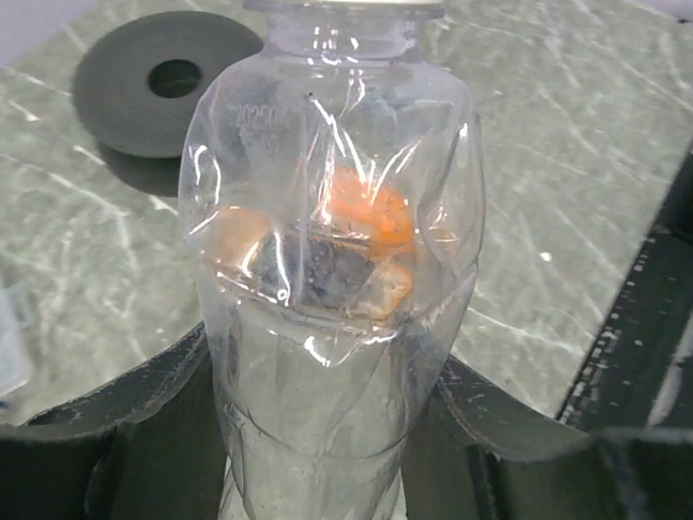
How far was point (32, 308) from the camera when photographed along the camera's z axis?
1.564ft

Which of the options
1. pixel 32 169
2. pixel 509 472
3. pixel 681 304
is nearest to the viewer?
pixel 509 472

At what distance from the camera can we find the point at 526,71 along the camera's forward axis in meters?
0.64

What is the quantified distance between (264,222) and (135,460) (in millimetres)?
39

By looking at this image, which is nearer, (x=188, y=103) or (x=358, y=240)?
(x=358, y=240)

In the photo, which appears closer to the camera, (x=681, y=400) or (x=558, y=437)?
(x=558, y=437)

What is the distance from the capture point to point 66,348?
0.46 metres

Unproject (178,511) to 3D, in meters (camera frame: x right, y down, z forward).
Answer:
(-0.028, 0.043, 0.089)

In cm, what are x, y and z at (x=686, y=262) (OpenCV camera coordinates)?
(33.2, 0.2, 51.8)

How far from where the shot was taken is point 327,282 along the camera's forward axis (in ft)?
0.28

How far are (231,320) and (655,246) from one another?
1.788 ft

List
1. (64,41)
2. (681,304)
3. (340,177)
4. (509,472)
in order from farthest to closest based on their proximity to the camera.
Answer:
(64,41) > (681,304) > (340,177) > (509,472)

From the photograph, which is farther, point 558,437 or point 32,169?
point 32,169

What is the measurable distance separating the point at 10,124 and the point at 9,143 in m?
0.03

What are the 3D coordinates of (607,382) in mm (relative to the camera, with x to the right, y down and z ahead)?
(226, 106, 461)

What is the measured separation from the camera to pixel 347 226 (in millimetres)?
84

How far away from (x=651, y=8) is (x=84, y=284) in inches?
30.65

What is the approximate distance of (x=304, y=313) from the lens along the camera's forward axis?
0.09 metres

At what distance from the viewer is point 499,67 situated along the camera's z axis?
0.64 meters

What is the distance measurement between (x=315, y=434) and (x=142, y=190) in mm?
499

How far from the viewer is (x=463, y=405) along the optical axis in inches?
3.34

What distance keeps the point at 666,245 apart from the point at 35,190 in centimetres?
63.8

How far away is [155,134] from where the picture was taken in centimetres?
49.2
